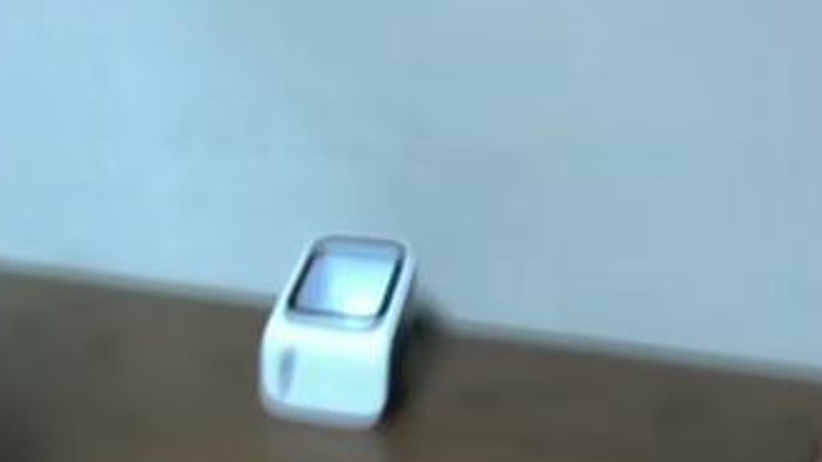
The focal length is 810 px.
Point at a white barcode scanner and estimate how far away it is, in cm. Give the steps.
Position in the image: (341, 313)
Endpoints: (320, 423), (350, 238)
Apparent size = √((350 − 320)² + (423 − 238)²) = 187 px
Real size ≈ 13.6 cm
Distance = focal length × real size / apparent size = 810 × 13.6 / 187 = 58.9 cm
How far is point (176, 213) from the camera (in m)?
0.732
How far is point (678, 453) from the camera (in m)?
0.518
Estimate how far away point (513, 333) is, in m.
0.666
